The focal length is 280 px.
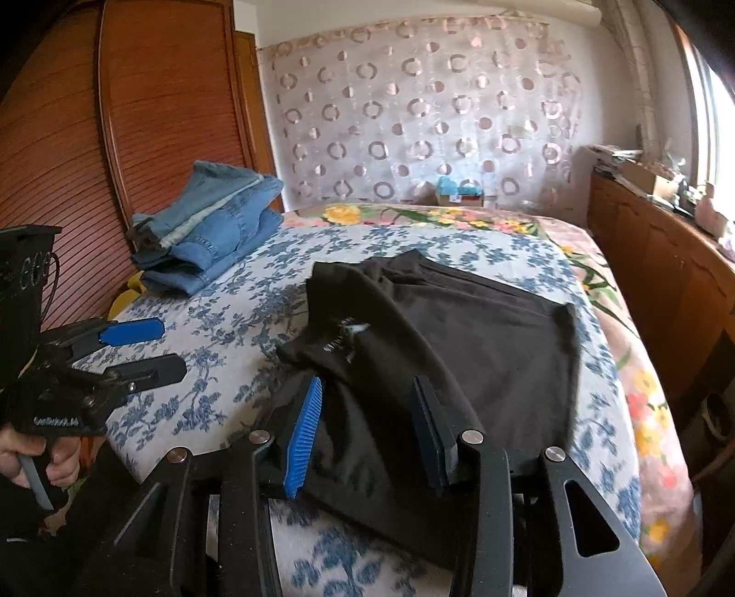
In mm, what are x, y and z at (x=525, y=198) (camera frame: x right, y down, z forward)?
(1151, -848, 1706)

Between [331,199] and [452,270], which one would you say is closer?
[452,270]

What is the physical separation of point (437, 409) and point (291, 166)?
2492 mm

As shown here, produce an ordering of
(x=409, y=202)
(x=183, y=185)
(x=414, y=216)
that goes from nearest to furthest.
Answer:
(x=183, y=185) < (x=414, y=216) < (x=409, y=202)

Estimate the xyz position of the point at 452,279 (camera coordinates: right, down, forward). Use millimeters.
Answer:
(88, -38, 276)

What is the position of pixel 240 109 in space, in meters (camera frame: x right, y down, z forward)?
(-0.565, -0.972, 1.016)

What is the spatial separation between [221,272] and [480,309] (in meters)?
0.348

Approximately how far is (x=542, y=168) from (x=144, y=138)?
2215 mm

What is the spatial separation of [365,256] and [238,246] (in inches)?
8.19

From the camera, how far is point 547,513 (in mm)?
48

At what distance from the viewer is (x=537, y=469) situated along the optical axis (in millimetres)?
63

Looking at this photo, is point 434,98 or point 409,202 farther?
point 409,202

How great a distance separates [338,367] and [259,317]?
14.0 cm

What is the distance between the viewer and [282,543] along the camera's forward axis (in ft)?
0.417

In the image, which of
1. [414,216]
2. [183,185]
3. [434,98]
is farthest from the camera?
[434,98]

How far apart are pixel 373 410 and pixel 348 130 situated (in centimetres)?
221.0

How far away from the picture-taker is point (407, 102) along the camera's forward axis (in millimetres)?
1601

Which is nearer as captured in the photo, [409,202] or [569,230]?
[569,230]

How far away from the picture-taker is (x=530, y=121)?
1.388 meters

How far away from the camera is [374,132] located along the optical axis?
180.3cm

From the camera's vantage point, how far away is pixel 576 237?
0.882 metres

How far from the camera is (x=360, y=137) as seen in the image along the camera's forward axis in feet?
6.061

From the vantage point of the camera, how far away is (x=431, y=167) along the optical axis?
184.2cm
